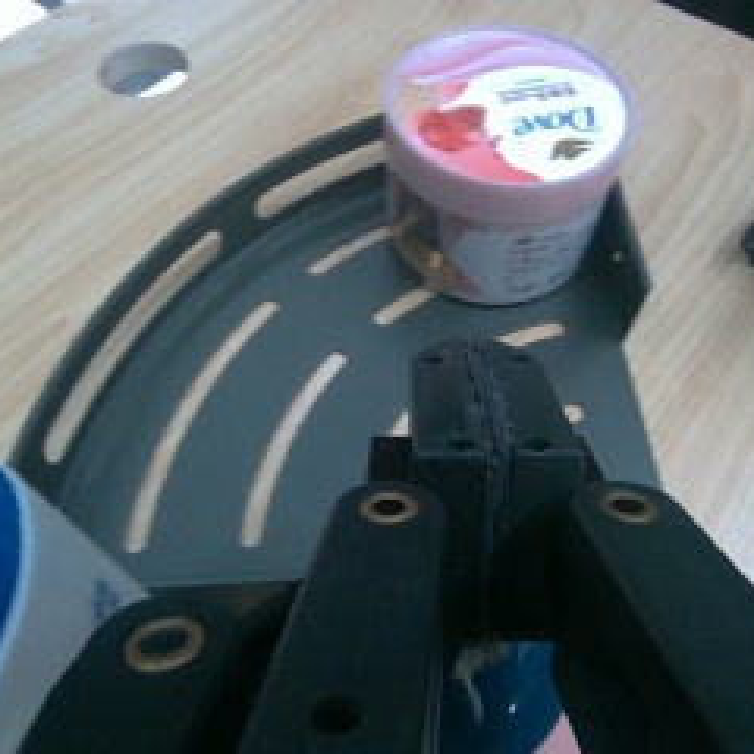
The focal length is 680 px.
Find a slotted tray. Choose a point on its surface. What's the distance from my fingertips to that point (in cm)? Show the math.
Where the fingertips would meet: at (463, 423), depth ≈ 11.4 cm
Slotted tray: at (227, 384), depth ≈ 27.4 cm
Forward = object depth − fingertip depth = 27.4 − 11.4 = 16.0 cm
Right of the fingertips ≈ -8.1 cm
Down from the fingertips ≈ -0.5 cm
Total distance = √(forward² + right² + down²) = √(16.0² + (-8.1)² + (-0.5)²) = 17.9 cm
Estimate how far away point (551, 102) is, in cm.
26.1
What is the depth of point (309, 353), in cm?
28.3
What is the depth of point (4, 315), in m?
0.29
